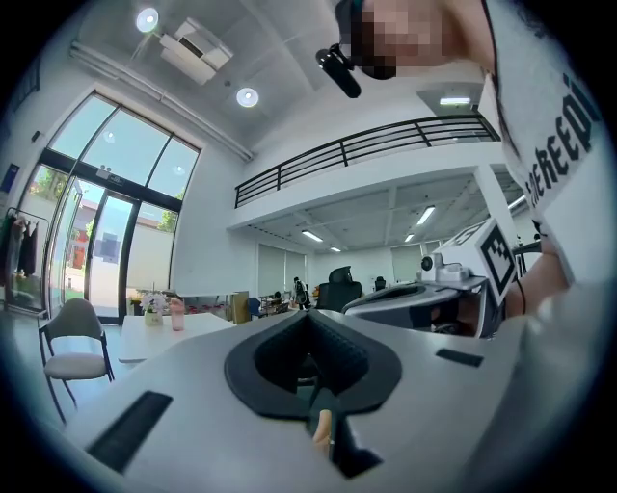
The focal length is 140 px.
Compute the depth of pixel 337,175 in camera coordinates. Answer in feet. Answer in JSON. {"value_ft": 7.4}
Pixel 348,280 or pixel 177,203, which one's closer? Answer in JSON. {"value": "pixel 348,280"}
Which is at a greater distance from the camera, pixel 413,190 or pixel 234,141? Answer in JSON. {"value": "pixel 234,141"}
From the viewpoint of this shot, is pixel 278,272 under 6.9 ft away? Answer in JSON. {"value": false}
How far is pixel 384,206 from where the picture was taken (feet)? Answer in JSON. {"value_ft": 10.1}
Next, the distance between pixel 384,206 and pixel 348,280. Answer in feet. Answer in JSON. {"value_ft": 8.6}
